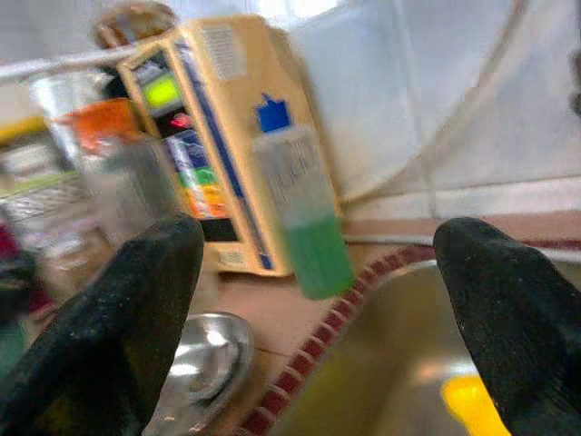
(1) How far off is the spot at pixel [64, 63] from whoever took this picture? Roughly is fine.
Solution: 40 cm
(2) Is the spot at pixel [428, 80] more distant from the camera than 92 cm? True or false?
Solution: False
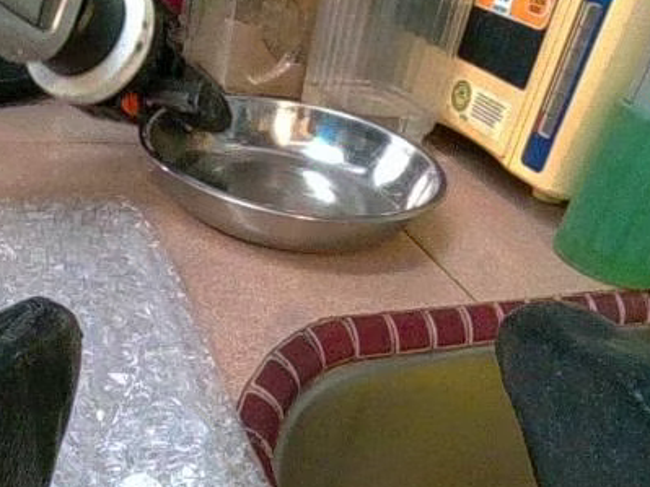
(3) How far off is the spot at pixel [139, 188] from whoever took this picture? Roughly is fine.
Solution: 34 cm
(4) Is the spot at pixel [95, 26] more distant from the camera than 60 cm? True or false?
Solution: False
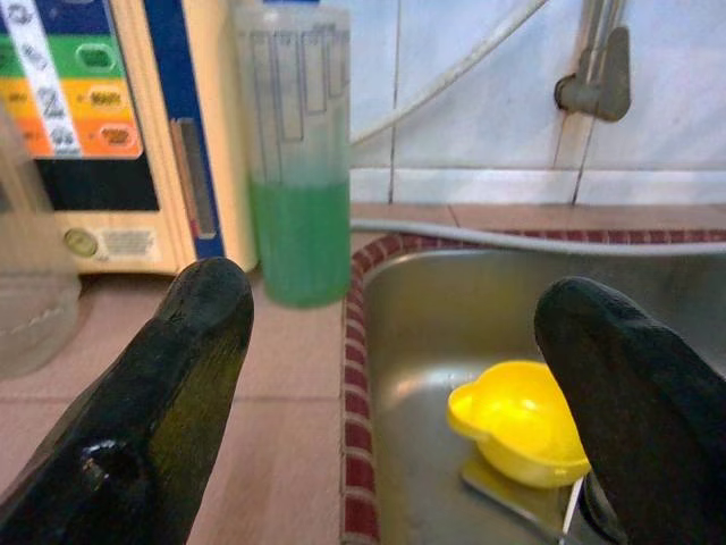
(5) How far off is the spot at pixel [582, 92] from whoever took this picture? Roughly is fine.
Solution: 38 cm
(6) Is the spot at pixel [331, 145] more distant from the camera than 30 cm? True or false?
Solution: False
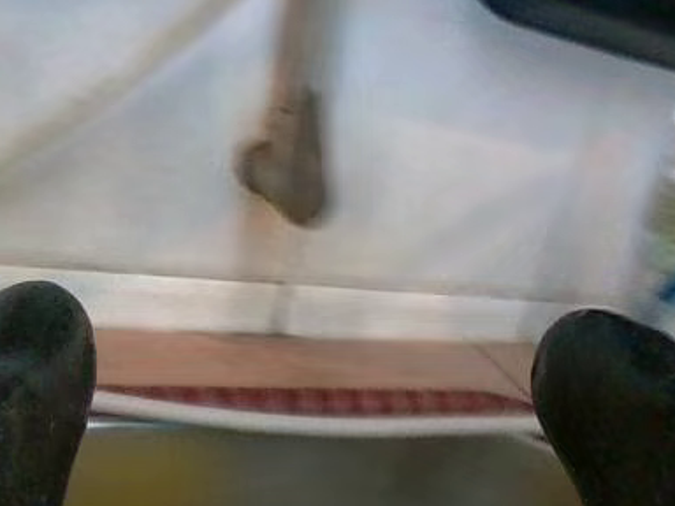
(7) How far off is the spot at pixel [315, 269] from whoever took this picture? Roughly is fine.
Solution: 46 cm
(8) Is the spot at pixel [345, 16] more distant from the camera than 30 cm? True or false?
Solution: True
